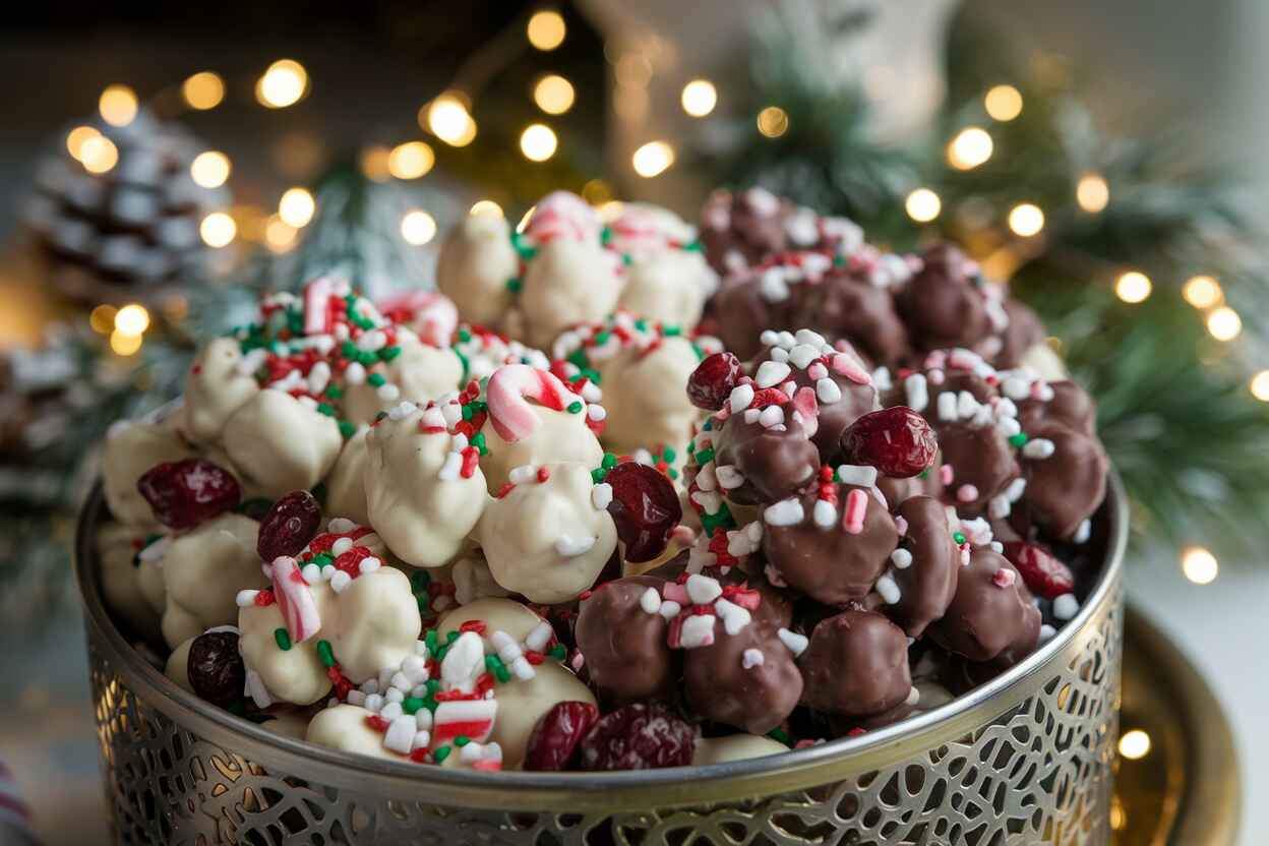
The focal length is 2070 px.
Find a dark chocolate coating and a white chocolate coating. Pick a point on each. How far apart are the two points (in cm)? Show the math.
Dark chocolate coating: at (833, 550), depth ~ 25.6 cm
White chocolate coating: at (419, 492), depth ~ 27.1 cm
Gap across the image ~ 5.3 cm
Depth gap = 27.1 - 25.6 = 1.5 cm
Distance = sqrt(gap across the image**2 + depth gap**2) = sqrt(5.3**2 + 1.5**2) = 5.5 cm
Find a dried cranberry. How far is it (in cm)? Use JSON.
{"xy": [638, 739], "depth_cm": 25.4}
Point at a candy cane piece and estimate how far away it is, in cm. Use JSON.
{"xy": [516, 395], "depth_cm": 27.9}
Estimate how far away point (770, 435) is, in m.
0.259
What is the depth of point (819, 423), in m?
0.267
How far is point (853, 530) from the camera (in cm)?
25.5
